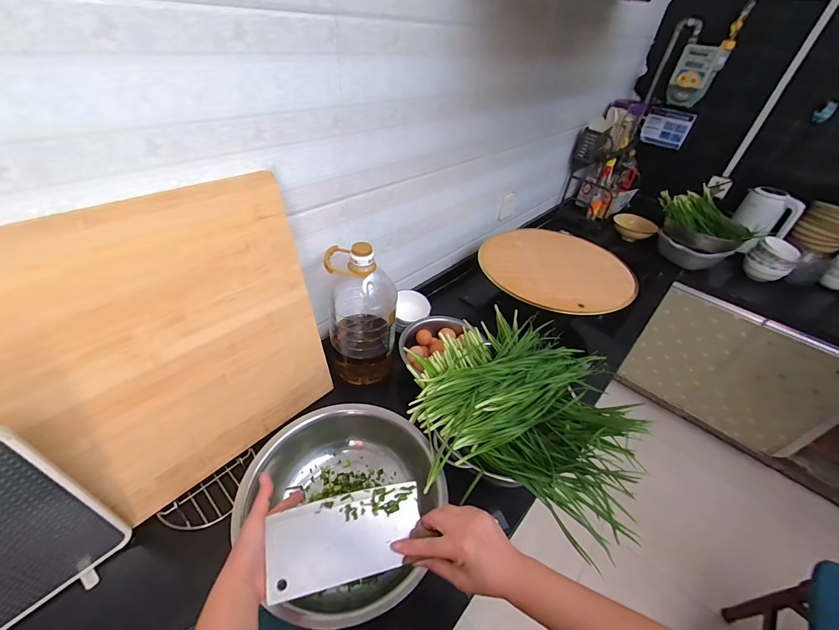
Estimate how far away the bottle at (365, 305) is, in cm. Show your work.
Edges: (359, 241), (370, 384)
True size ≈ 33.0 cm
Size in pixels = √((370 − 359)² + (384 − 241)²) = 143 px
Focal length ≈ 350 px
Distance = focal length × true size ÷ size in pixels = 350 × 33.0 ÷ 143 = 80.8 cm
